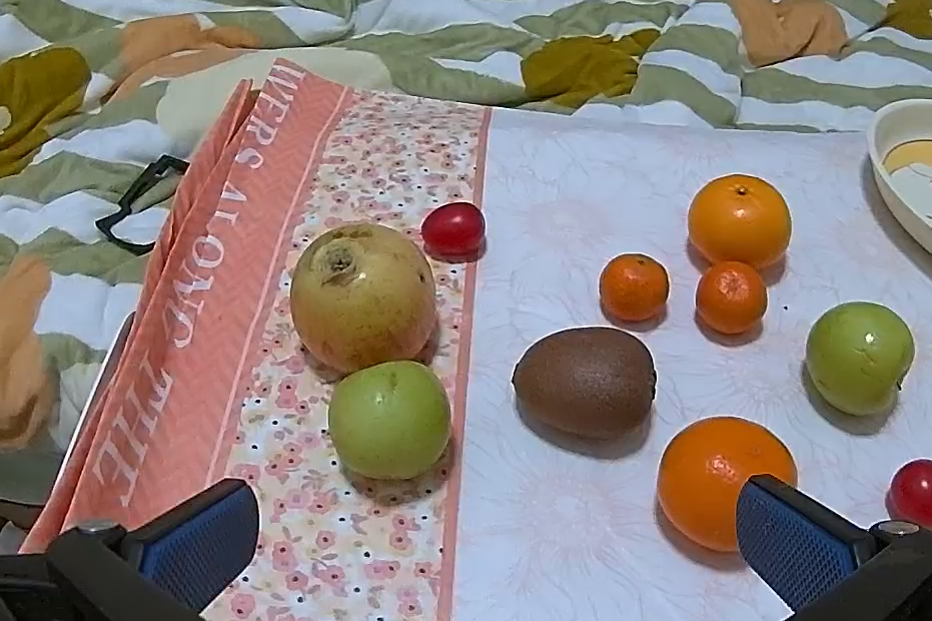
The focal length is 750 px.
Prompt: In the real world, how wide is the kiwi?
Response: Around 2.5 in.

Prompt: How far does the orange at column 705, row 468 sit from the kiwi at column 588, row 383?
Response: Around 2.5 in.

